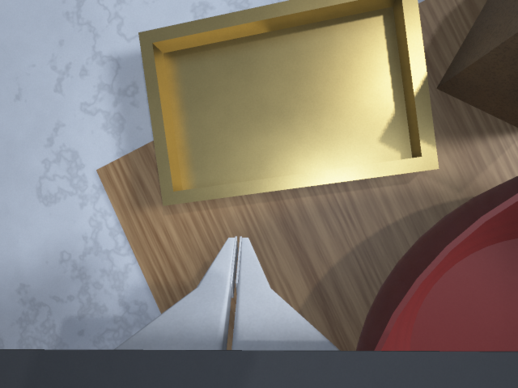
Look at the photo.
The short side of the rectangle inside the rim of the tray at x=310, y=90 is 3.3in.
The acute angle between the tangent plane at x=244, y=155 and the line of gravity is 90 deg.
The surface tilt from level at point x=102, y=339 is 0 deg.
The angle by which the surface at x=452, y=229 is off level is 88 deg.
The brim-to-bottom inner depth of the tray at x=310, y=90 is 0.6in.
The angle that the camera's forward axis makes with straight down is 8 deg.
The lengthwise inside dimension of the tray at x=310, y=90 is 5.2in.
